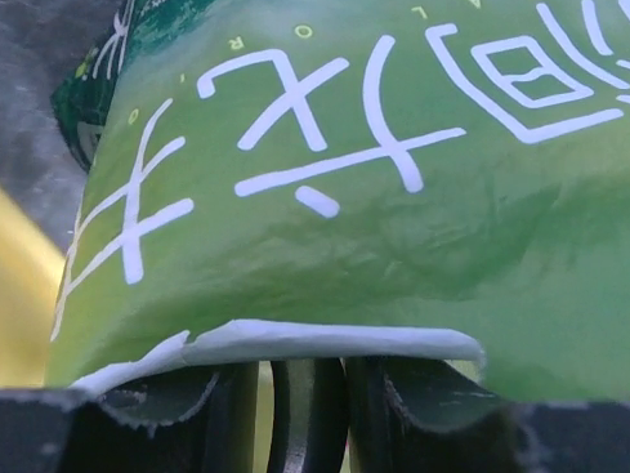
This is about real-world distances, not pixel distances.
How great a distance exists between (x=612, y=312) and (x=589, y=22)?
6.8 cm

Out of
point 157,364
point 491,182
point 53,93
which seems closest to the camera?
point 157,364

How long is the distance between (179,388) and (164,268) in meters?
0.018

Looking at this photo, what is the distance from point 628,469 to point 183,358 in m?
0.062

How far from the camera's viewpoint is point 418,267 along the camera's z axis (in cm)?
9.1

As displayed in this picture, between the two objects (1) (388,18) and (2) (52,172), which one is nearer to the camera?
(1) (388,18)

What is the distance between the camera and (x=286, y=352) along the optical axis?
81 millimetres

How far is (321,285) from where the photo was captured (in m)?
0.086

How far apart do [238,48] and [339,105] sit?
0.026 m

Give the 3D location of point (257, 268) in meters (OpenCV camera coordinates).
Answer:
(-0.009, 0.005, 0.084)

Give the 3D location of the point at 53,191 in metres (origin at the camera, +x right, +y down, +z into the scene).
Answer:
(-0.117, -0.020, 0.246)

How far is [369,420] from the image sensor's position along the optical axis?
83 millimetres

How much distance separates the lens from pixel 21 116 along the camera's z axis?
228 mm

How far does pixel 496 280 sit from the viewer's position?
0.095m

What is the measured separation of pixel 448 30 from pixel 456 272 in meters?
0.057

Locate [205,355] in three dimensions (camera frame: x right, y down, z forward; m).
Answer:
(-0.016, 0.017, 0.081)

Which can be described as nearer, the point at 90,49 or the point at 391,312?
the point at 391,312

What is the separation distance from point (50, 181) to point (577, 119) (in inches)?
8.51

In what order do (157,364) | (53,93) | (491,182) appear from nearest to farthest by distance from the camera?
(157,364) → (491,182) → (53,93)

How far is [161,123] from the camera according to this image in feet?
0.343

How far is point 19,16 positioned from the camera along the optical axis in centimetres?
21.7

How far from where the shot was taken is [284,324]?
8.0 cm

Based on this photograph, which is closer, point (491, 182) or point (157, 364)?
point (157, 364)
